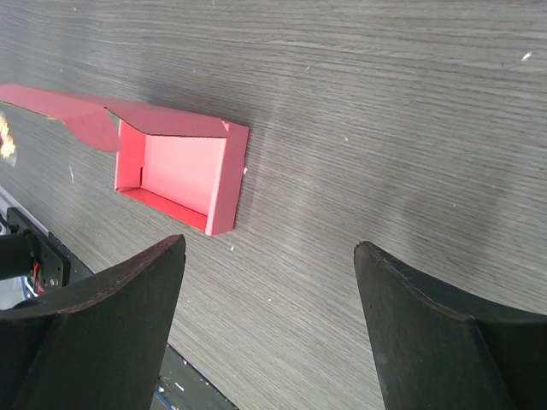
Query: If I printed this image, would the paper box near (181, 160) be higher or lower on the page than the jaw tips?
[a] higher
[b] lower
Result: a
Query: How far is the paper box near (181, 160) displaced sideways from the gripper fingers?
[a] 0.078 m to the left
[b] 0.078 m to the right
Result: a
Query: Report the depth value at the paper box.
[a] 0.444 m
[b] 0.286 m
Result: b
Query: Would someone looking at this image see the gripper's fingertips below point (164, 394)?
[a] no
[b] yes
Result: a
